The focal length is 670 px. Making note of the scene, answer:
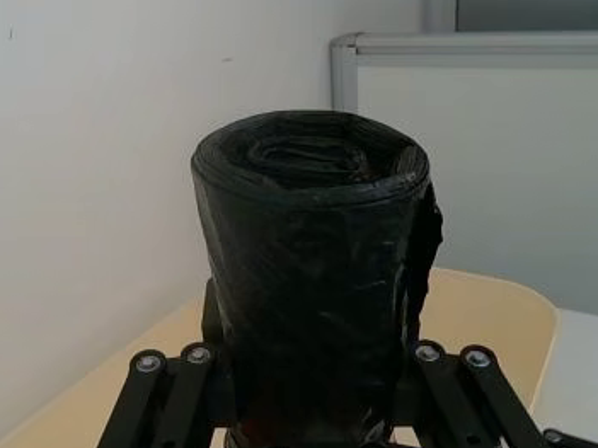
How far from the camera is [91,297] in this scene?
0.482 metres

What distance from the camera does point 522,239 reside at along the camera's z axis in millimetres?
714

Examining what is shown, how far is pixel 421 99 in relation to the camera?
707 mm

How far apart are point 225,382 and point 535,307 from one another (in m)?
0.395

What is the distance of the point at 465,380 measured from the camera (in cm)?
15.6

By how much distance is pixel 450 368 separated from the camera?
15.8cm

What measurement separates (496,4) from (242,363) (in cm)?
85.5

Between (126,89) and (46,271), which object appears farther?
(126,89)

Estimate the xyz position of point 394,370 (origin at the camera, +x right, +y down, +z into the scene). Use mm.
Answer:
(22, 34, 154)

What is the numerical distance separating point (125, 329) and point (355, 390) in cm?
39.6

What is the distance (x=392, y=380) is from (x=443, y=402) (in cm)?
1.3

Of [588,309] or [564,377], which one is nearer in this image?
[564,377]

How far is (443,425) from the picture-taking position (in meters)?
0.146

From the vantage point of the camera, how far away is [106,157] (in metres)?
0.474

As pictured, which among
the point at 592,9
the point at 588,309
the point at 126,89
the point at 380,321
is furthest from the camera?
the point at 592,9

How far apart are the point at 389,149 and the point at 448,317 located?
1.261 feet

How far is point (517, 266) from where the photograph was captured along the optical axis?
2.390 feet

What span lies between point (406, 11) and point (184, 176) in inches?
18.30

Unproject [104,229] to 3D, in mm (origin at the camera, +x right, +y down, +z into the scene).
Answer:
(-140, 4, 484)

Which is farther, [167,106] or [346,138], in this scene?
[167,106]

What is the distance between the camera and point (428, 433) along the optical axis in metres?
0.151

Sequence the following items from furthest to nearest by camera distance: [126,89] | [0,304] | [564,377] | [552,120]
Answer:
[552,120] > [564,377] > [126,89] > [0,304]

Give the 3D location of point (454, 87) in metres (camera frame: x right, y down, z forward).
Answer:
(0.158, -0.139, 0.686)
